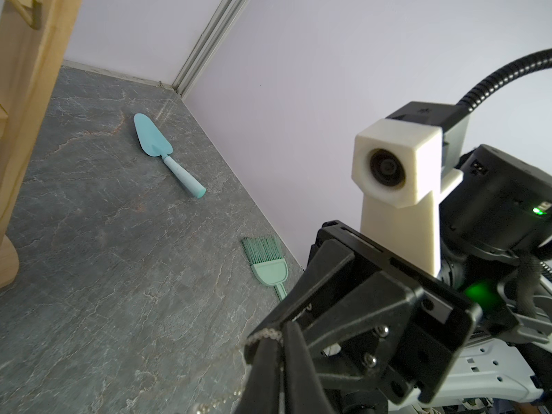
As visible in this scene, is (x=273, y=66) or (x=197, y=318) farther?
(x=273, y=66)

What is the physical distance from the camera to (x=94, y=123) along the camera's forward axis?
414 millimetres

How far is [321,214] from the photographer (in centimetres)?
66.4

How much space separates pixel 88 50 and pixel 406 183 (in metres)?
0.657

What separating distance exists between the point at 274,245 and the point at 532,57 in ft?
1.744

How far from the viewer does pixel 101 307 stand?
281 millimetres

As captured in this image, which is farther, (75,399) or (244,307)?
(244,307)

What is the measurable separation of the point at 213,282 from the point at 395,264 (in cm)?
35.0

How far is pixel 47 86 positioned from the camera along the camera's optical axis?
14.1 cm

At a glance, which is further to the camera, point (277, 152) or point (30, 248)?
point (277, 152)

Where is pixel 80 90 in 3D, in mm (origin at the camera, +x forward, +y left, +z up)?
(430, 363, 202)

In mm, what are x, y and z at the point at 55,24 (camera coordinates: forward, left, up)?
(120, 115, 89)

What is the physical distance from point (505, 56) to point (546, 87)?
93mm

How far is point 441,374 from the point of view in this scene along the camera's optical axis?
0.106 m

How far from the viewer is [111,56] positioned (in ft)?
1.710

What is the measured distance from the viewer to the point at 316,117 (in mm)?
614

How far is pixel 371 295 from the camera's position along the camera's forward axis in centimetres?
10.4

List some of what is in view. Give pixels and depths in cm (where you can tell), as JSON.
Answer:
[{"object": "teal trowel", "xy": [154, 140], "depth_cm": 48.3}, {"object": "necklace", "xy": [263, 335]}, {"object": "green brush", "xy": [267, 265], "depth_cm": 54.1}]
